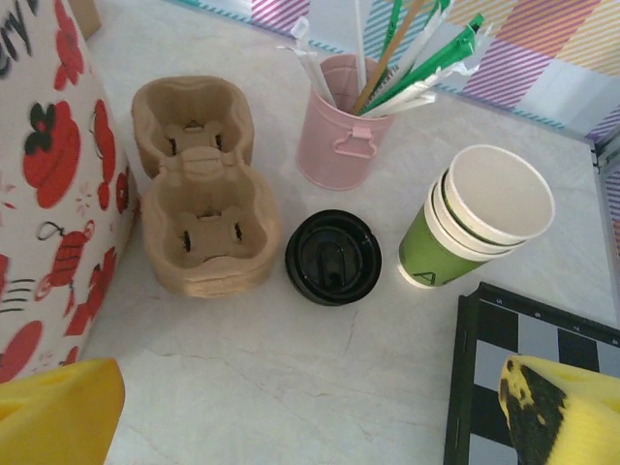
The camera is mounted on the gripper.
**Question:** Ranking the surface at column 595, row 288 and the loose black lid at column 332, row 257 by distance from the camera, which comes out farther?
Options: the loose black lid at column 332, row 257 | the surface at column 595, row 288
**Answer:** the surface at column 595, row 288

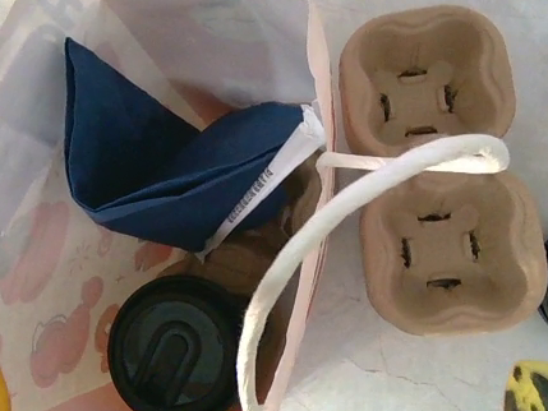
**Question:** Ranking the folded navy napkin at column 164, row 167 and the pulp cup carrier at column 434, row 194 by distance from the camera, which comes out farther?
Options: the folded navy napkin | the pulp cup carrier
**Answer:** the pulp cup carrier

